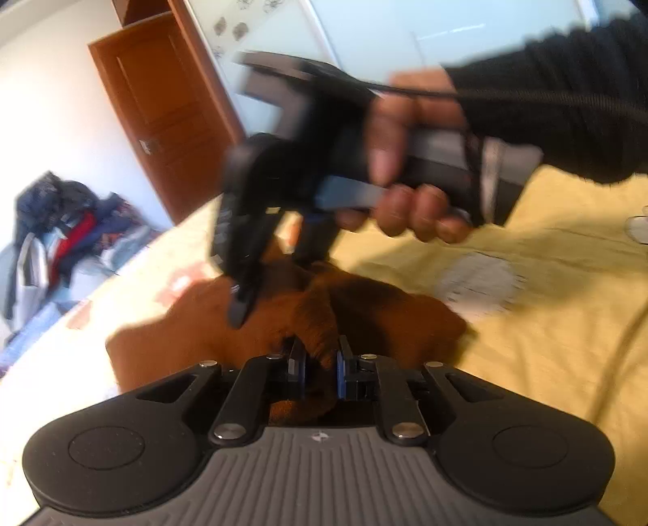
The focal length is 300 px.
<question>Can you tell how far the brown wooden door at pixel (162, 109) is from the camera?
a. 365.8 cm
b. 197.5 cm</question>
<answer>b.</answer>
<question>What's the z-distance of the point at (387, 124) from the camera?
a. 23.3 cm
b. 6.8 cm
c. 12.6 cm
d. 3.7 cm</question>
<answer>c.</answer>
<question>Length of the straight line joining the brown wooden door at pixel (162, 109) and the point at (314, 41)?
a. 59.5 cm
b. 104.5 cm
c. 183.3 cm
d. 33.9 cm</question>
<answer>c.</answer>
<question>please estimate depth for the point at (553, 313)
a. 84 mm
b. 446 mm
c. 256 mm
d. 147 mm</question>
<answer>d.</answer>
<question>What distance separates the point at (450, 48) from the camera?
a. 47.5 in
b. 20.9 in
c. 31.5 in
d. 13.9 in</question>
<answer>b.</answer>
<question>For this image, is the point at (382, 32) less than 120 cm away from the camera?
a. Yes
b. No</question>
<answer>a.</answer>
